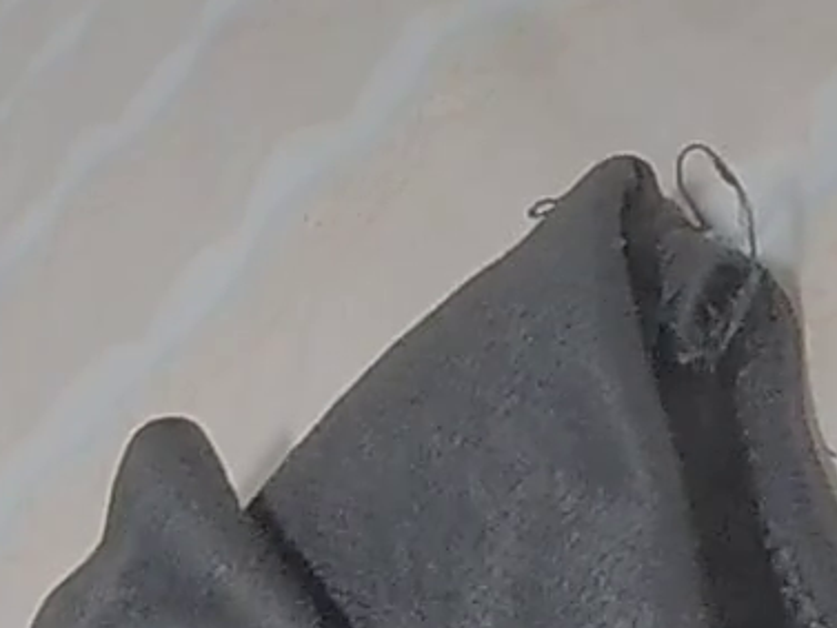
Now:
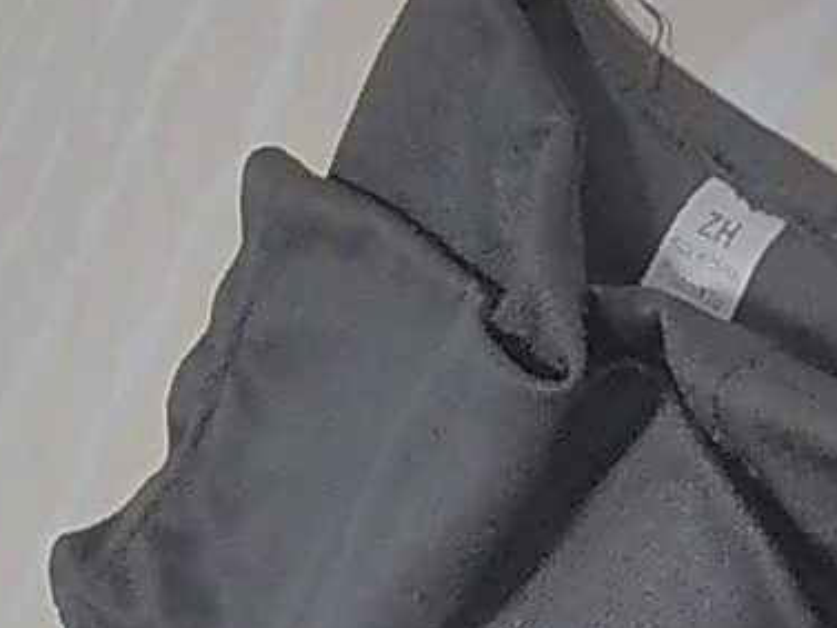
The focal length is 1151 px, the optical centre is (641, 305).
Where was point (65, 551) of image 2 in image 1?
out of view
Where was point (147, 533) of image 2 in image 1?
out of view
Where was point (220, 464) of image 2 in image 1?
out of view
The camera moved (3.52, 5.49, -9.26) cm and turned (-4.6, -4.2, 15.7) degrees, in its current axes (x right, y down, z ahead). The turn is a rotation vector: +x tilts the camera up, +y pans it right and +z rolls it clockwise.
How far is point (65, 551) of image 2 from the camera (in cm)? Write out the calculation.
In image 1: out of view, so can't triangulate
Depth ≈ 26.1 cm
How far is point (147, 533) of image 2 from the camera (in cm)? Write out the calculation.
In image 1: out of view, so can't triangulate
Depth ≈ 25.7 cm
